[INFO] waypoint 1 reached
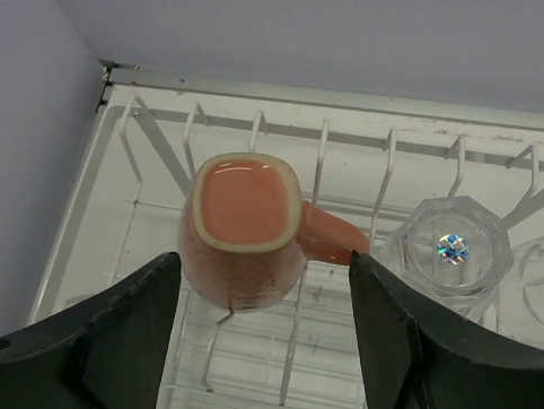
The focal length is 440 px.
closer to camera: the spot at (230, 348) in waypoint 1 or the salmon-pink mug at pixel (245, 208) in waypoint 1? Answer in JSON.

{"estimate": "salmon-pink mug at pixel (245, 208) in waypoint 1"}

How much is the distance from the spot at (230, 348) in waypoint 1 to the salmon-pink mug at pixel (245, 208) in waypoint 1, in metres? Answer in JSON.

{"estimate_m": 0.325}

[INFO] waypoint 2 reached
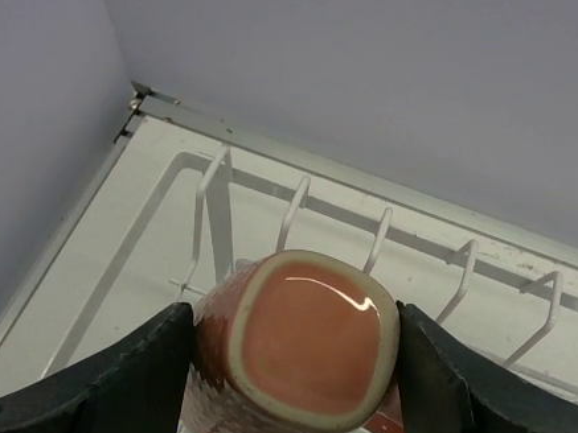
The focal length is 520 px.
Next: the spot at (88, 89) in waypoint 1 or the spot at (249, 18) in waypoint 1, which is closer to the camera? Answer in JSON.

{"estimate": "spot at (249, 18) in waypoint 1"}

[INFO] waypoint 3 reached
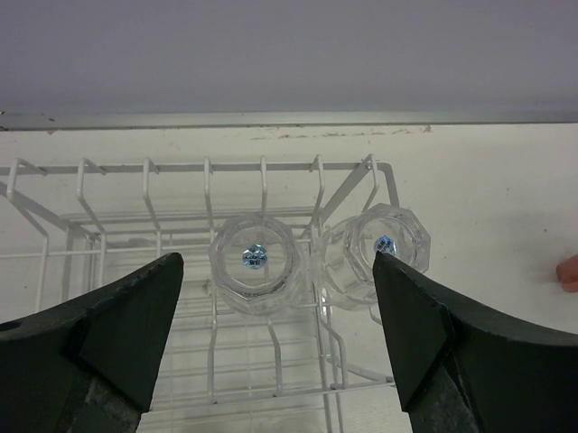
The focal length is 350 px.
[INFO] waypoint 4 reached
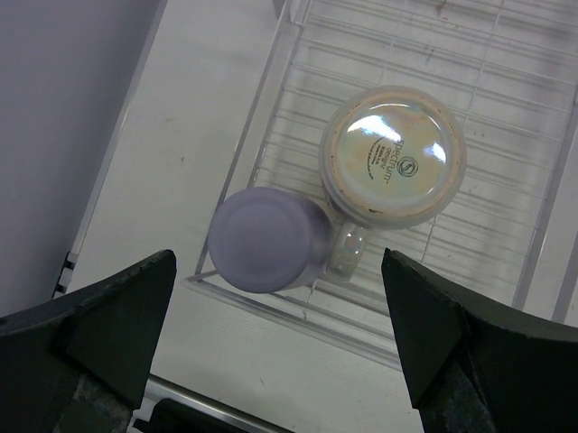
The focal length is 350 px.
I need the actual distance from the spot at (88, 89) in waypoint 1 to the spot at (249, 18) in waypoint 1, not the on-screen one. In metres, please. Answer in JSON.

{"estimate_m": 0.255}

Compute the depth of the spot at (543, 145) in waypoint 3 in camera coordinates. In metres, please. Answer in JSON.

{"estimate_m": 0.591}

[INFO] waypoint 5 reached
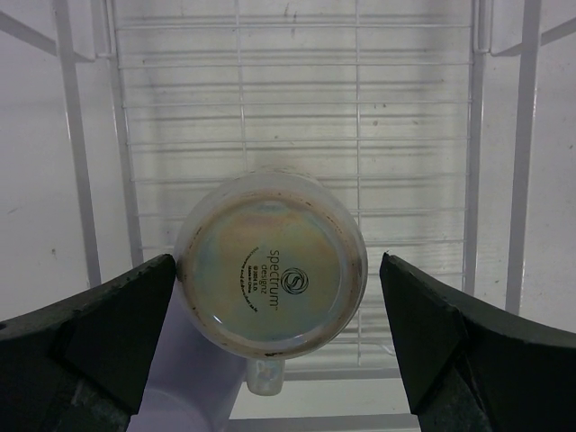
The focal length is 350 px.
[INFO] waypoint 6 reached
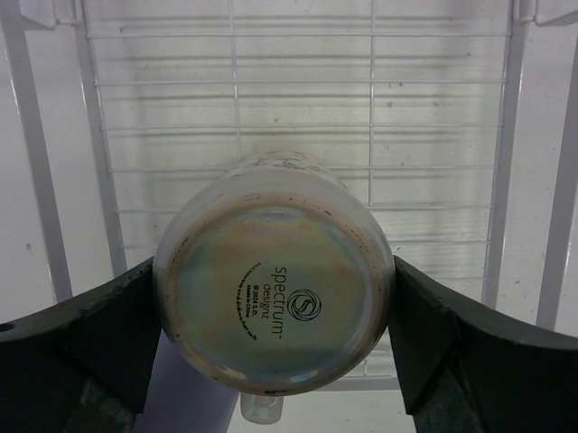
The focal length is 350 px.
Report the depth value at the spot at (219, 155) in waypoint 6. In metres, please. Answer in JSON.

{"estimate_m": 0.269}

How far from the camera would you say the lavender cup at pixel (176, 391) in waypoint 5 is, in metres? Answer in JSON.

{"estimate_m": 0.148}

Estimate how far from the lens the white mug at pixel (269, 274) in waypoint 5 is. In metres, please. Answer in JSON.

{"estimate_m": 0.155}

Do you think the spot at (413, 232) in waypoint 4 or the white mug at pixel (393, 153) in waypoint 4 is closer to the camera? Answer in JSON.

{"estimate": "white mug at pixel (393, 153) in waypoint 4"}

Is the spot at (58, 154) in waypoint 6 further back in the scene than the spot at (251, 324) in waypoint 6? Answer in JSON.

{"estimate": true}

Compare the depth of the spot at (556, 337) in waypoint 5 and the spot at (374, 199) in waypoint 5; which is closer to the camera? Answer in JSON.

{"estimate": "spot at (556, 337) in waypoint 5"}

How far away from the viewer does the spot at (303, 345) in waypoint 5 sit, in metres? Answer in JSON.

{"estimate_m": 0.158}

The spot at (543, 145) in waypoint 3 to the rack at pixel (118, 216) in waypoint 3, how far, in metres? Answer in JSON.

{"estimate_m": 0.681}

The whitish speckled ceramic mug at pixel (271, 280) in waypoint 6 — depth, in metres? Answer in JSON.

{"estimate_m": 0.115}

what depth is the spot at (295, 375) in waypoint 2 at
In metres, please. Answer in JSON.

{"estimate_m": 0.121}

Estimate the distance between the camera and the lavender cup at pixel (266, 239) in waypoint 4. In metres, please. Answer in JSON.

{"estimate_m": 0.199}

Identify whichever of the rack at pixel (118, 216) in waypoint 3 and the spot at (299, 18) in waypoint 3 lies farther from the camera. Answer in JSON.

{"estimate": "rack at pixel (118, 216) in waypoint 3"}

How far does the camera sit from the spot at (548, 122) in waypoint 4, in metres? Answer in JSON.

{"estimate_m": 0.351}

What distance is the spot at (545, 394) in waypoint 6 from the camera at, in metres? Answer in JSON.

{"estimate_m": 0.058}

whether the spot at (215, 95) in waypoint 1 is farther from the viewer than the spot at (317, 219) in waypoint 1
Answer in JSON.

{"estimate": true}

